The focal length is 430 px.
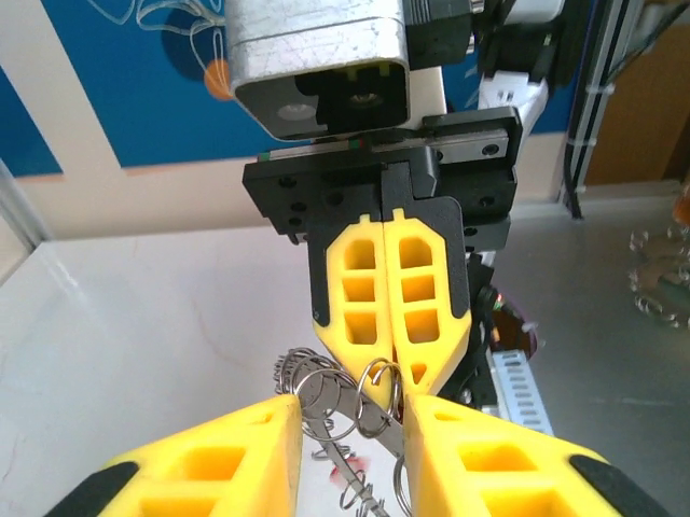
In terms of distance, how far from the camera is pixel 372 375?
13.5 cm

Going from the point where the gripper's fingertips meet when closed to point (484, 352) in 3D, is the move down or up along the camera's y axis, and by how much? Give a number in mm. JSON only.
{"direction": "down", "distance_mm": 82}

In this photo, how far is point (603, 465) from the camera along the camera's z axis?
0.063 metres

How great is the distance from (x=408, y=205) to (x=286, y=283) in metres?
0.542

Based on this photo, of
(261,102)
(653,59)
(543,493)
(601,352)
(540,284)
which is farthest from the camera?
(653,59)

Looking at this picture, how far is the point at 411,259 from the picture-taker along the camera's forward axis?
144 mm

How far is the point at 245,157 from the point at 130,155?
0.204 m

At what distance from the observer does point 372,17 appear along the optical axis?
0.089 metres

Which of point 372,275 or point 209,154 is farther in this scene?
point 209,154

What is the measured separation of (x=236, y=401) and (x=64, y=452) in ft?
0.660

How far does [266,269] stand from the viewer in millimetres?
697

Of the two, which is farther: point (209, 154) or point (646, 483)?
point (209, 154)

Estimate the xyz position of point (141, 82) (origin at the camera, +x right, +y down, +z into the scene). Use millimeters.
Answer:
(-320, -276, 659)

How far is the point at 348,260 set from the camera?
0.144 metres

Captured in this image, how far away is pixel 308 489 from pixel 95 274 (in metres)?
0.545

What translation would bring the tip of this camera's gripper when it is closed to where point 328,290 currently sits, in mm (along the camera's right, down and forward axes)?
(-7, -24, 47)

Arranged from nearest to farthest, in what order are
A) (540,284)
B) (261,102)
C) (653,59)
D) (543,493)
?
(543,493) < (261,102) < (540,284) < (653,59)

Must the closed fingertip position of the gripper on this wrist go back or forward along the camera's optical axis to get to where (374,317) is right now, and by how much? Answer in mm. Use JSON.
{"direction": "forward", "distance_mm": 44}

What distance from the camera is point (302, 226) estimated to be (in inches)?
6.93

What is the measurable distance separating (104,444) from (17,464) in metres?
0.096

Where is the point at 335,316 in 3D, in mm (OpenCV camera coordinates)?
(-3, 19, 138)

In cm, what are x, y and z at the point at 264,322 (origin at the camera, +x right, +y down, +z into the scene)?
(-11.6, 9.3, 60.9)

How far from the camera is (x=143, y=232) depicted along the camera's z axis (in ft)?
2.775

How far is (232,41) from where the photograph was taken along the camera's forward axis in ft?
0.310

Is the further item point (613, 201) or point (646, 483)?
point (613, 201)

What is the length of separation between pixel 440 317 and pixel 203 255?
0.671m

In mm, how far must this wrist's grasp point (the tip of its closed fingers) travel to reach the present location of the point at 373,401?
41
